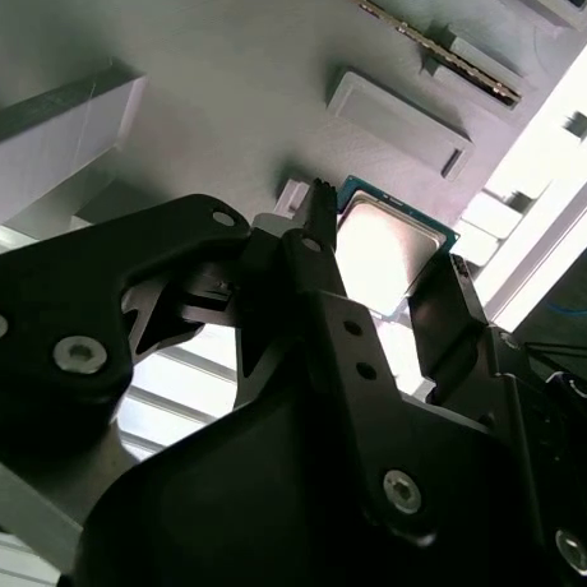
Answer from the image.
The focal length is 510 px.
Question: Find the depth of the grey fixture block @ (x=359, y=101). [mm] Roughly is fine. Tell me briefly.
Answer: 189 millimetres or so.

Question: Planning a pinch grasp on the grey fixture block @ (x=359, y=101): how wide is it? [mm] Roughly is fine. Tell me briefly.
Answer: Probably around 17 millimetres.

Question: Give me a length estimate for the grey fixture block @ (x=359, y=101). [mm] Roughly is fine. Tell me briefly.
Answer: 58 millimetres, roughly.

